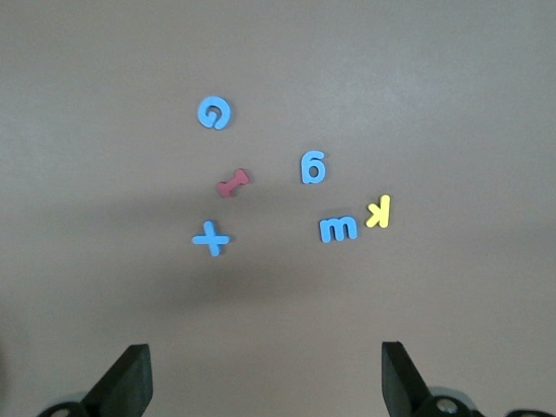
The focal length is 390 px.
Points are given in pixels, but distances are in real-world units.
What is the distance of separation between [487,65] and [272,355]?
0.374m

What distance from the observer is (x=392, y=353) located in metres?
0.135

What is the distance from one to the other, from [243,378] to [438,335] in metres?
0.220

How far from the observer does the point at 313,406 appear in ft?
1.452

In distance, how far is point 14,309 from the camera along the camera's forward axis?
1.457ft

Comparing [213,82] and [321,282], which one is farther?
[321,282]

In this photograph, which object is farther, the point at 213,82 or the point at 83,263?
the point at 83,263

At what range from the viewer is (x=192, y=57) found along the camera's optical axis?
0.388m

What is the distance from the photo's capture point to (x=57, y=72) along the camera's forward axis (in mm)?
398

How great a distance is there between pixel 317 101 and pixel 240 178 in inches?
4.28

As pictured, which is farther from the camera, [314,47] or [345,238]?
[345,238]

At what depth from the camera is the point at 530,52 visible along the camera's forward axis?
1.200 feet

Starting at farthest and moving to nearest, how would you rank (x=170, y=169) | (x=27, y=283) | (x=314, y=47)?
1. (x=27, y=283)
2. (x=170, y=169)
3. (x=314, y=47)

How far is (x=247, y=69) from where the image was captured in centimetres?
38.7

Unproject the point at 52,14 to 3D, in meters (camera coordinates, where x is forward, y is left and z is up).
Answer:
(0.388, 0.221, 0.191)

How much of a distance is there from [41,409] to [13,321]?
0.110 meters

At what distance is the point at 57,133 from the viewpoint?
1.339 ft

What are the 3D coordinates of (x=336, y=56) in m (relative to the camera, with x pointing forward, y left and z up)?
(0.379, -0.058, 0.149)

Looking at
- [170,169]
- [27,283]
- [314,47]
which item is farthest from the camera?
[27,283]

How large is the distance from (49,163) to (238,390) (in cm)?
32.0

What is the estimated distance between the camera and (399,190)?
1.304 ft

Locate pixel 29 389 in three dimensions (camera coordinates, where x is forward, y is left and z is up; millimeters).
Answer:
(459, 285, -208)

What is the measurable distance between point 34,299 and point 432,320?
0.437 m
